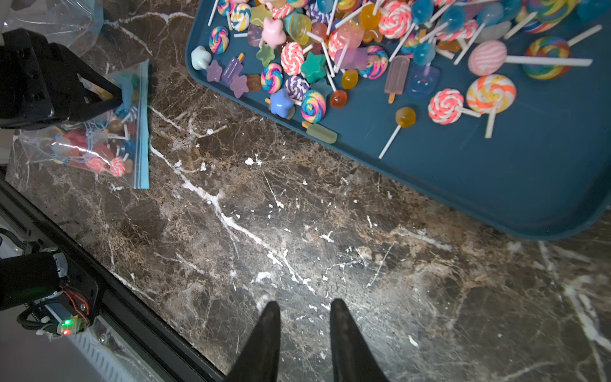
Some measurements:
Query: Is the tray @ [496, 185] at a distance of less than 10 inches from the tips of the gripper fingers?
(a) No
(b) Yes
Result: b
